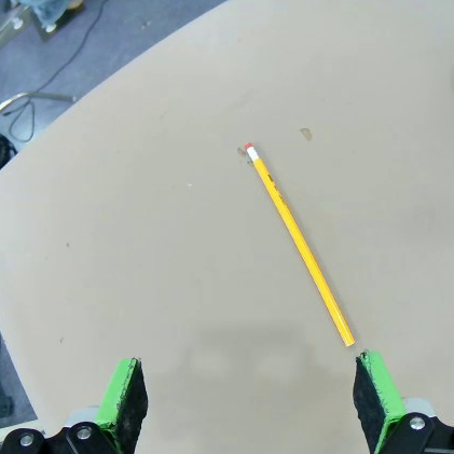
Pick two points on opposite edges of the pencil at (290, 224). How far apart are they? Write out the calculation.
True size ≈ 18.5 cm
Endpoints: (249, 143), (351, 344)
Size in the image = sqrt((351 - 249)^2 + (344 - 143)^2) = 225 px
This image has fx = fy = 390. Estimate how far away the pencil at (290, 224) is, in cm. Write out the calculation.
Distance from the camera = focal length * true size / size in the image = 390 * 18.5 / 225 = 32.1 cm
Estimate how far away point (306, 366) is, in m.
0.30
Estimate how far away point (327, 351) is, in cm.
29.4
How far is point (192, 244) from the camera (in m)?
0.33
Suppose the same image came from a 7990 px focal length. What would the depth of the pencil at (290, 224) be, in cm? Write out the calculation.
Distance from the camera = focal length * true size / size in the image = 7990 * 18.5 / 225 = 657.0 cm
